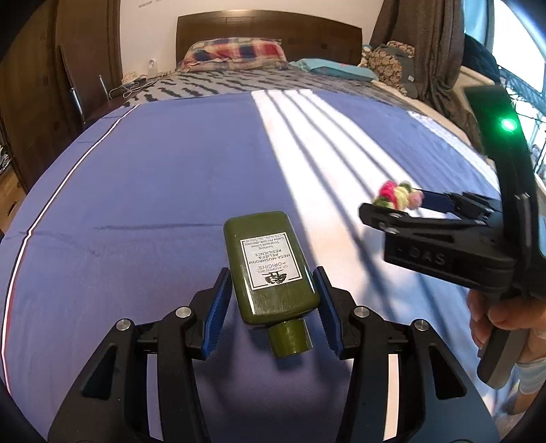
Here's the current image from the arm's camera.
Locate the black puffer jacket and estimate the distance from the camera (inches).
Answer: No black puffer jacket in view, so I can't say.
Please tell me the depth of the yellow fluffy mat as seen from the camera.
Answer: I can't find the yellow fluffy mat in this picture.
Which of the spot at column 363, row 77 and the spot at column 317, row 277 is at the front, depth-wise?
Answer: The spot at column 317, row 277
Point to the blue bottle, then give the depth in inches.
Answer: There isn't a blue bottle in this view.
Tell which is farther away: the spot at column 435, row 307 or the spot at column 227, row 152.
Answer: The spot at column 227, row 152
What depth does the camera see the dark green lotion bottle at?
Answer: 4.0 in
